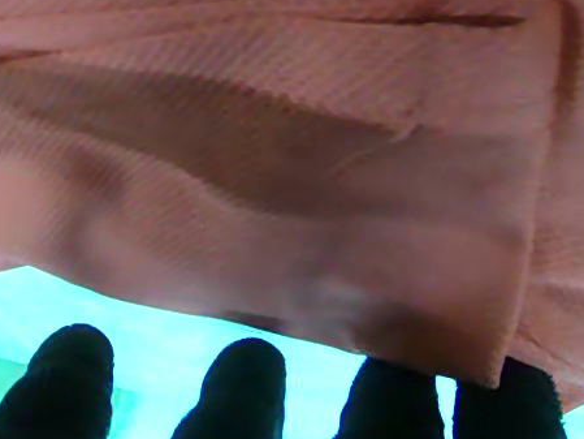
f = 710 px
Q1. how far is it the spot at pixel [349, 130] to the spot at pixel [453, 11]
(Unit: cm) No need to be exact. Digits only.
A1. 2

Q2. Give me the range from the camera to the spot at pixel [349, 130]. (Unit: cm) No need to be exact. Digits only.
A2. 10

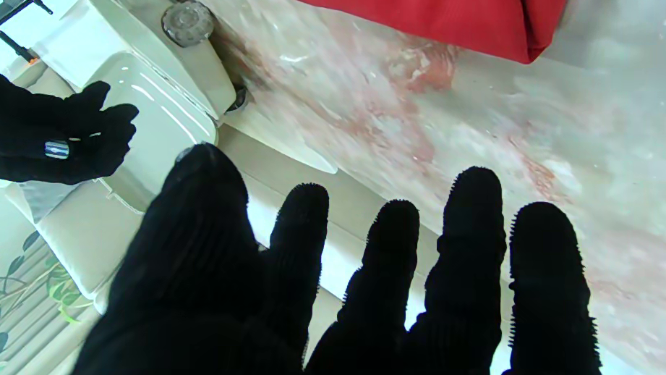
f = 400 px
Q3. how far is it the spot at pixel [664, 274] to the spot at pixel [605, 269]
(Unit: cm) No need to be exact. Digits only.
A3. 4

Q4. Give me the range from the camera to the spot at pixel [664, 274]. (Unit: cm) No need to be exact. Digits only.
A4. 26

